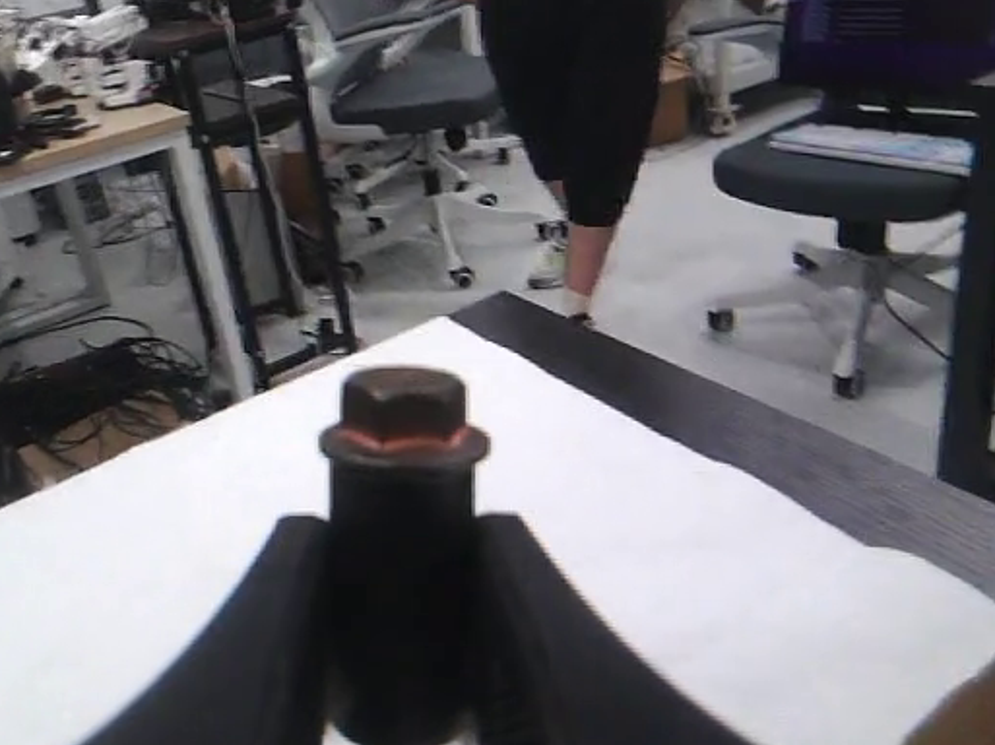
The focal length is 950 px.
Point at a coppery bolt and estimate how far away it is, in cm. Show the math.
Location: (390, 404)
Endpoints: (342, 405), (466, 405)
Span in pixels = 466 - 342 = 124 px
Actual span: about 1.4 cm
Distance = focal length * actual span / span in pixels = 950 * 1.4 / 124 = 10.7 cm
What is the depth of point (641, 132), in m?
1.932
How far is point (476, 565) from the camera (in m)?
0.108
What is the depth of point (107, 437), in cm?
196.7
